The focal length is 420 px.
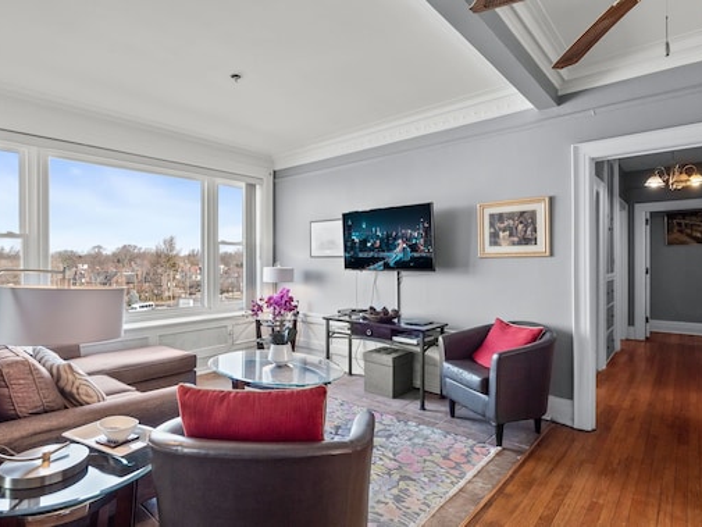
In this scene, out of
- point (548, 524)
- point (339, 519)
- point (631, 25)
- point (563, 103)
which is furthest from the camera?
point (563, 103)

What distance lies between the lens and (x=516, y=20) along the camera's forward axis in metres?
2.45

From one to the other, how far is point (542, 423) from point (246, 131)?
4.04 meters

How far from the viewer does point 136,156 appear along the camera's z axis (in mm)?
4404

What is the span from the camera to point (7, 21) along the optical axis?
248 cm

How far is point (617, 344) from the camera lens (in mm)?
5980

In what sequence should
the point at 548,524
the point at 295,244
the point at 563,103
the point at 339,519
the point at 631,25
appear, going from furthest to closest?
the point at 295,244 → the point at 563,103 → the point at 631,25 → the point at 548,524 → the point at 339,519

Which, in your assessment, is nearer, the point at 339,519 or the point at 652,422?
the point at 339,519

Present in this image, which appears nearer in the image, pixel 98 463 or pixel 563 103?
pixel 98 463

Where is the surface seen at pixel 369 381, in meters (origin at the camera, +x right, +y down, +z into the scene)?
(0.17, 1.16, 4.13)

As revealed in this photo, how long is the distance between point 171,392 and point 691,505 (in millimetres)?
2805

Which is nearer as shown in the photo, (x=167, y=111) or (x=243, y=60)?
(x=243, y=60)

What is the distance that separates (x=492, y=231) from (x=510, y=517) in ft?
7.54

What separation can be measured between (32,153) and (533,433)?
15.9 feet

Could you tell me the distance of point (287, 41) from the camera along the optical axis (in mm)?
2727

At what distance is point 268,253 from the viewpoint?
5.73 m

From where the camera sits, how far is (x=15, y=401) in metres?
1.77

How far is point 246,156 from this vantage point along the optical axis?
5401mm

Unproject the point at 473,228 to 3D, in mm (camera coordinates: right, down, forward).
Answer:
(1125, -321, 3915)

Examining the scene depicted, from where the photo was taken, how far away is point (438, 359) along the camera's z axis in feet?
13.3

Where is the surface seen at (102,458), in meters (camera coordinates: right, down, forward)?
(-0.96, 0.75, 1.59)

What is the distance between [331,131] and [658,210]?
17.8 ft

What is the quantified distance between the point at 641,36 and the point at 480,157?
1.39m
